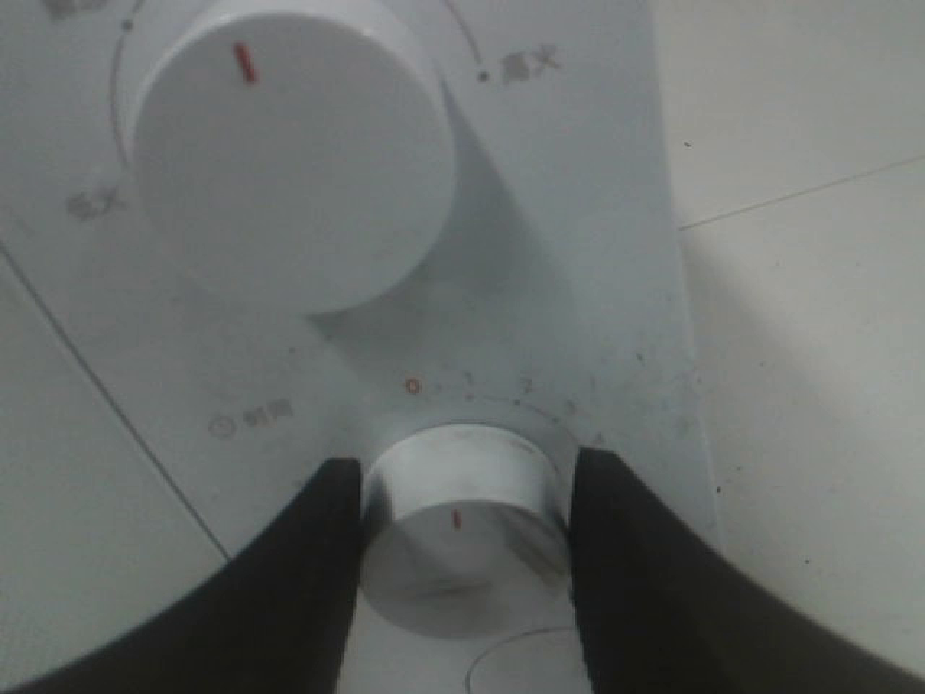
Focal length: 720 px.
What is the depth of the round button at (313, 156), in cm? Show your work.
Physical span ≈ 3.6 cm
Opposite edges: (129, 156), (453, 156)
Span in pixels = 453 − 129 = 324 px
Depth = focal length × physical span ÷ span in pixels = 720 × 3.6 ÷ 324 = 8.0 cm
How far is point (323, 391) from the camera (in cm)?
11.9
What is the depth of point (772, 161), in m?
0.439
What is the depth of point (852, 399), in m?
0.272
